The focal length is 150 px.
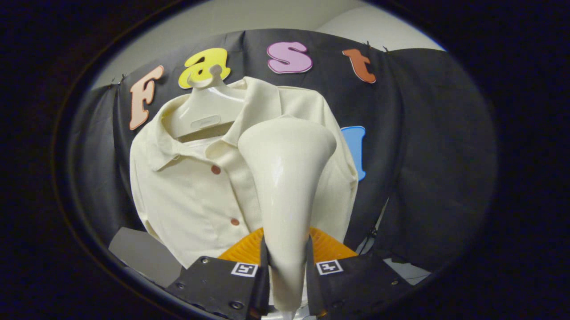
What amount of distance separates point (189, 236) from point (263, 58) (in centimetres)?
66.7

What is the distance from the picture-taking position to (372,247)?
2.889 ft

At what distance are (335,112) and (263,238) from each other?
1.912 ft

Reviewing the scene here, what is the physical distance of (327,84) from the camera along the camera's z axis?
503 mm

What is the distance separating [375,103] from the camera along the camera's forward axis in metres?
0.55

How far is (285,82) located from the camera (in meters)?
0.48

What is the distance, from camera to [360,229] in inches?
28.14

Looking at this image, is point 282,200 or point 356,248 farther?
point 356,248

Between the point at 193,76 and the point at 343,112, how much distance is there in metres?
0.63

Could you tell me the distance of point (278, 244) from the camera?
0.321ft

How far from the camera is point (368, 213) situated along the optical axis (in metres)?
0.66

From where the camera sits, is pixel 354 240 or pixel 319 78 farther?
pixel 354 240

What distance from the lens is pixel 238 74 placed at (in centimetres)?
40.8

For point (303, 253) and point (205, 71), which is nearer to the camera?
point (303, 253)

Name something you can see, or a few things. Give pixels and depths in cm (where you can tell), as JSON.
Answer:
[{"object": "cream short-sleeved shirt", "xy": [191, 191], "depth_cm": 18.0}, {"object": "cream garment steamer", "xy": [287, 178], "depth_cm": 10.4}, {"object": "black cloth wall", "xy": [428, 169]}, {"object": "white hanger", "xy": [207, 109]}, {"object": "grey flat panel", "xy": [142, 255]}]

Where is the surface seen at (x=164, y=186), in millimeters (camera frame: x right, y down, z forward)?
(-197, 38, 167)

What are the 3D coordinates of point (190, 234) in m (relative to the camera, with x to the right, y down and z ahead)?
(-0.168, 0.137, 0.181)

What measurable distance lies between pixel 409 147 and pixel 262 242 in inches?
33.83
